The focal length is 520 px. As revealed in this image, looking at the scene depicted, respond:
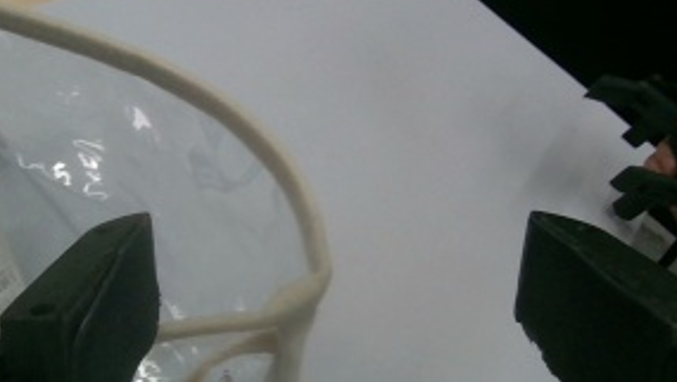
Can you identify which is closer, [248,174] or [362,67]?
[248,174]

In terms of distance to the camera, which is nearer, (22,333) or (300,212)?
(22,333)

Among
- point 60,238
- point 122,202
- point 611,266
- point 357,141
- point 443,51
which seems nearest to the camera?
point 611,266

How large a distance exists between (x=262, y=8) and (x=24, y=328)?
0.474 metres

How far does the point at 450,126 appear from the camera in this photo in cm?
51.1

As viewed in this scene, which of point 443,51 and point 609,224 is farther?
point 443,51

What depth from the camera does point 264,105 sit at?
1.402 feet

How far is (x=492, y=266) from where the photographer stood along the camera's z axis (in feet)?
1.437

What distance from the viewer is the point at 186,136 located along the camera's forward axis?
37.9cm

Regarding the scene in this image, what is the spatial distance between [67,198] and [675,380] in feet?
1.084

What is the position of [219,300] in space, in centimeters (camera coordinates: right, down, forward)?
(-7.7, 7.1, 32.4)

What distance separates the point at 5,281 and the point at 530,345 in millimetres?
373

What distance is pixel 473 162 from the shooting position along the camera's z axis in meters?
0.497

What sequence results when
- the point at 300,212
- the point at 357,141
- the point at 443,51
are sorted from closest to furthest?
the point at 300,212, the point at 357,141, the point at 443,51

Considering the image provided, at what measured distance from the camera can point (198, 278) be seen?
32.5cm

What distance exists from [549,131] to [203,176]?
1.258 feet

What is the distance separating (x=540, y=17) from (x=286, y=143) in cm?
53.5

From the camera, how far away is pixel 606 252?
83 mm

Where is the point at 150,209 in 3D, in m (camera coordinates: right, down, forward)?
(-0.127, 0.013, 0.336)

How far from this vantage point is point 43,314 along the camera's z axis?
60mm

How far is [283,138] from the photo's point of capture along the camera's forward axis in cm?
41.7

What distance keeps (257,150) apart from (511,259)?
36.4 cm

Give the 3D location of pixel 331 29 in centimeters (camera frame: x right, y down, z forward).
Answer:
(-0.8, -15.9, 51.6)
